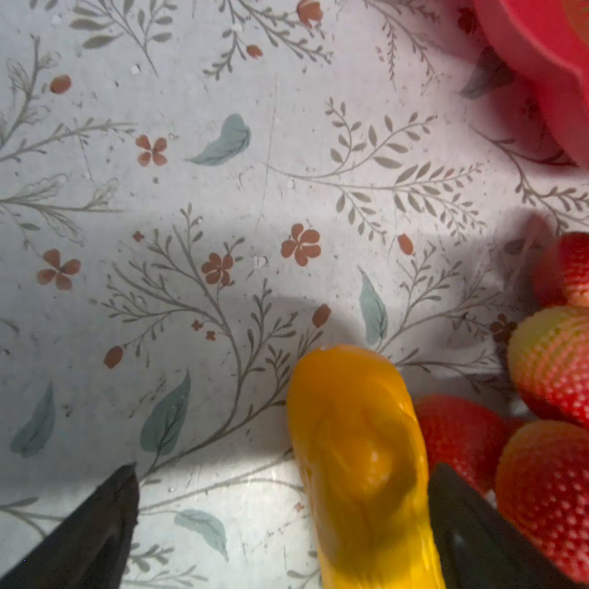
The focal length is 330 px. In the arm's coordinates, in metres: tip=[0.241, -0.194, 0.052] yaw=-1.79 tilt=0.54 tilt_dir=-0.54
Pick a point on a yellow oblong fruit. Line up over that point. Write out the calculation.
Yellow oblong fruit: at (358, 446)
Going straight down, the gripper lands at: (259, 432)
Error right in the image ≈ 0.022 m
Error up in the image ≈ 0.010 m (measured in the arm's xy plane; from this camera angle, the point appears below the landing spot)
Image right, in the arm's axes = (cos(yaw), sin(yaw)) = (cos(-1.79), sin(-1.79)) = (-0.217, -0.976)
Image up, in the arm's axes = (-sin(yaw), cos(yaw)) = (0.976, -0.217)
Move = error right × image right + error up × image up = 0.022 × (-0.217, -0.976) + 0.010 × (0.976, -0.217) = (0.005, -0.024) m
Goal = tip + move = (0.241, -0.194) + (0.005, -0.024) = (0.246, -0.218) m
Distance to move = √(0.005² + (-0.024)²) = 0.025 m
Lined up before moving (within 0.02 m)? 0.025 ≥ 0.02, so no
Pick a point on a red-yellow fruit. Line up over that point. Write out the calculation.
Red-yellow fruit: at (581, 364)
Going straight down, the gripper lands at: (259, 432)
Error right in the image ≈ 0.088 m
Error up in the image ≈ 0.031 m
Image right, in the arm's axes = (cos(yaw), sin(yaw)) = (cos(-1.79), sin(-1.79)) = (-0.217, -0.976)
Image up, in the arm's axes = (-sin(yaw), cos(yaw)) = (0.976, -0.217)
Move = error right × image right + error up × image up = 0.088 × (-0.217, -0.976) + 0.031 × (0.976, -0.217) = (0.011, -0.093) m
Goal = tip + move = (0.241, -0.194) + (0.011, -0.093) = (0.252, -0.287) m
Distance to move = √(0.011² + (-0.093)²) = 0.094 m
Lined up before moving (within 0.02 m)? 0.094 ≥ 0.02, so no
